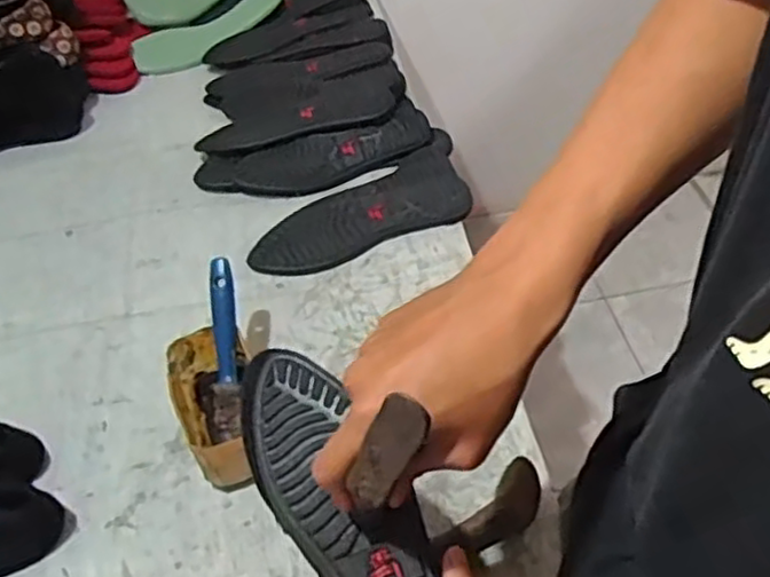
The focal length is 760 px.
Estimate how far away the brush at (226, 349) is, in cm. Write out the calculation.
Opposite edges: (222, 257), (227, 441)
True size across the view ≈ 16.3 cm
Apparent size = sqrt((227 - 222)^2 + (441 - 257)^2) = 184 px
Depth = focal length * true size / apparent size = 760 * 16.3 / 184 = 67.3 cm
